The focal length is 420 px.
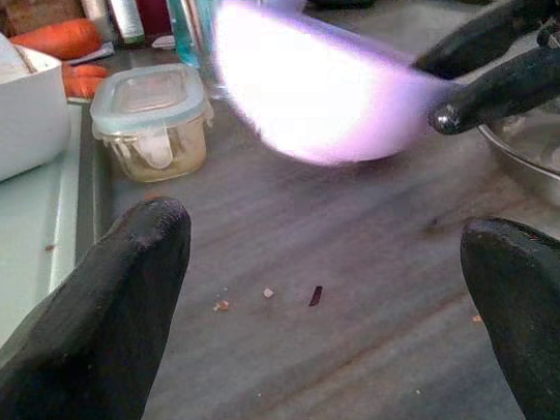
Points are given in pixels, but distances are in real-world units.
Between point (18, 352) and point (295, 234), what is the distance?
155 mm

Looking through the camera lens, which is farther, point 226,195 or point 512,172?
point 226,195

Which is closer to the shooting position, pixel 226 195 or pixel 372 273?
pixel 372 273

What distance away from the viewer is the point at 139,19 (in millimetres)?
509

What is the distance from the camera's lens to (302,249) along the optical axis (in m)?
0.20

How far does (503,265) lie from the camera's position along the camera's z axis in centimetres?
8.2

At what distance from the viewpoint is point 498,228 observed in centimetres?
8.9

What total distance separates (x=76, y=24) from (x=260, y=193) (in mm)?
390

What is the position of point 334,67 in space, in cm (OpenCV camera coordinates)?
(2.3, -5.9, 17.1)

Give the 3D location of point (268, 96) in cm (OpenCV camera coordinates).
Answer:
(-0.5, -5.2, 19.4)

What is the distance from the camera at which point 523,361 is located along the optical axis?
0.245ft

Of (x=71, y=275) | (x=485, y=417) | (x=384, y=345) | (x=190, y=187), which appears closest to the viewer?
(x=71, y=275)

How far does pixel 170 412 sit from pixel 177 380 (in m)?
0.01

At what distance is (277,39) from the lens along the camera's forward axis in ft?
0.58

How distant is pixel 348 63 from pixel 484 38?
0.08 m

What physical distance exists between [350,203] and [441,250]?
0.180 feet

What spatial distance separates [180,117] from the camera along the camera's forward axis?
0.771 feet

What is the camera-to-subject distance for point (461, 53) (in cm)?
20.2

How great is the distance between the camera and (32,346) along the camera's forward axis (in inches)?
2.28

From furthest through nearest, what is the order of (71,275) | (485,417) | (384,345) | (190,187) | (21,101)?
(190,187) → (21,101) → (384,345) → (485,417) → (71,275)

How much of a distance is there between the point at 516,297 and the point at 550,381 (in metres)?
0.01

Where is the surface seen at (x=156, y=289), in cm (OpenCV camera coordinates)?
(-2.2, 1.4, 7.8)

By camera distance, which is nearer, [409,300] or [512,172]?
[409,300]
